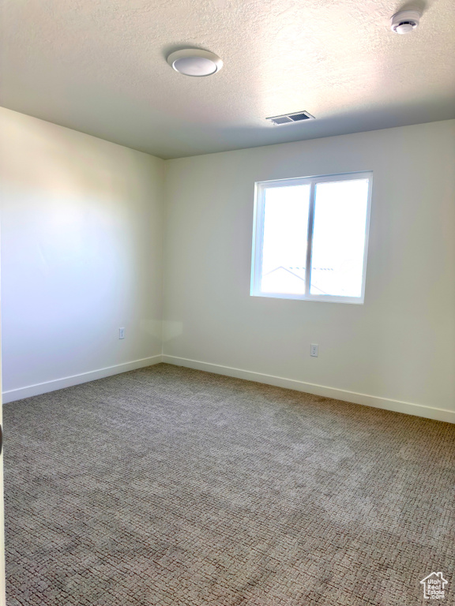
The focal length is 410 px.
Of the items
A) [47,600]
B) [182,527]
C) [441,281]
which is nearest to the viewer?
[47,600]

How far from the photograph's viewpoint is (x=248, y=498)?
2189mm

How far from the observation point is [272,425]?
318 centimetres

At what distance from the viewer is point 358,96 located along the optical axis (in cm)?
282

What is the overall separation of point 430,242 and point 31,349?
3.51 meters

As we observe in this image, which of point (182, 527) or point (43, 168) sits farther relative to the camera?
point (43, 168)

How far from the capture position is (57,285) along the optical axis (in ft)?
12.4

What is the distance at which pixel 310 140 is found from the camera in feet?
12.7

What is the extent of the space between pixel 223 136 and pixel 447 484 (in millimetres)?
3234

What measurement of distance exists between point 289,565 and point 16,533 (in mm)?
1219

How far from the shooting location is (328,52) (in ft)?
7.40

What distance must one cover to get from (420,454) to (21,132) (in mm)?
3903

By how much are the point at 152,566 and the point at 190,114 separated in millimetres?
3008

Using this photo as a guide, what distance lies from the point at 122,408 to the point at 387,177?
2975 millimetres

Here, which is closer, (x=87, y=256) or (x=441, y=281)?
(x=441, y=281)

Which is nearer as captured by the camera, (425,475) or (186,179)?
(425,475)

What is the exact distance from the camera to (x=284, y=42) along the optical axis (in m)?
2.16

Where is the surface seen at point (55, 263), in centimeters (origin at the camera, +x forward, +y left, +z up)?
(373, 156, 35)

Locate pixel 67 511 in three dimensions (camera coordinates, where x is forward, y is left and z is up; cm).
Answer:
(202, 78, -102)

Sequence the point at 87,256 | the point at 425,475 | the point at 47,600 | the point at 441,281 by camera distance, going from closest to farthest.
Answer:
1. the point at 47,600
2. the point at 425,475
3. the point at 441,281
4. the point at 87,256

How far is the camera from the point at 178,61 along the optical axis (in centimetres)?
236

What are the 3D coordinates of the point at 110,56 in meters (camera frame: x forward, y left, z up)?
(2.37, 0.67, 1.42)

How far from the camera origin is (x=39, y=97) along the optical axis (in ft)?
9.86
